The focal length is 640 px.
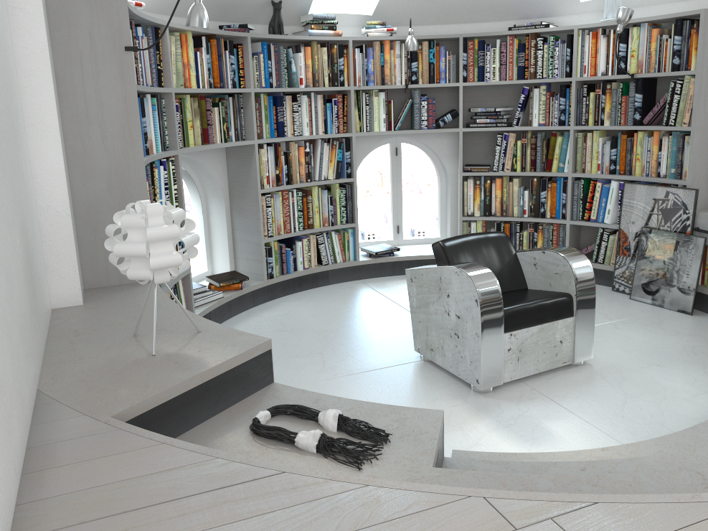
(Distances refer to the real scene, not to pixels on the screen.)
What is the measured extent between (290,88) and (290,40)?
40 cm

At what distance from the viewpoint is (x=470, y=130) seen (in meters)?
5.41

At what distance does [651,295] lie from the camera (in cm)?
470

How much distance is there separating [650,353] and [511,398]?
110cm

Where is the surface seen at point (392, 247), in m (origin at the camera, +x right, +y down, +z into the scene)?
(0.34, -0.16, 5.77)

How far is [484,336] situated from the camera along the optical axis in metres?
3.30

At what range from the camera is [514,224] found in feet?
18.2

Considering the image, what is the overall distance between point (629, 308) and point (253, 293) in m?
2.80

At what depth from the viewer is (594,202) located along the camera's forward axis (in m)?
5.14

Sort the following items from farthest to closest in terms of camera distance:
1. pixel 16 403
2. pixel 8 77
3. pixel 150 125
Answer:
1. pixel 150 125
2. pixel 8 77
3. pixel 16 403

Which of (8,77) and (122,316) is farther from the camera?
(122,316)

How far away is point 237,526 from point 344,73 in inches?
174

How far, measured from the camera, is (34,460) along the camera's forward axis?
1.60 metres

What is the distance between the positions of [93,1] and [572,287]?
284cm

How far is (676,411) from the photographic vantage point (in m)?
3.15

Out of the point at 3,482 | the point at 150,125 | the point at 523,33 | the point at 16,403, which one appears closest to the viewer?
the point at 3,482

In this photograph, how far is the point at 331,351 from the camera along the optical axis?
404cm

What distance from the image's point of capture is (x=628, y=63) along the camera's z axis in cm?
474

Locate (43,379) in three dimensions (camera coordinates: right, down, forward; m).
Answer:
(-1.01, 0.37, 2.07)

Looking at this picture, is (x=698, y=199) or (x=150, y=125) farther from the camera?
(x=698, y=199)

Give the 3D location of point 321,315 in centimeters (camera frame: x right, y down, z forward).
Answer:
(-24, 37, 473)

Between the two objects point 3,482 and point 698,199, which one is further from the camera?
point 698,199

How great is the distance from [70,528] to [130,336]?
1.17 m
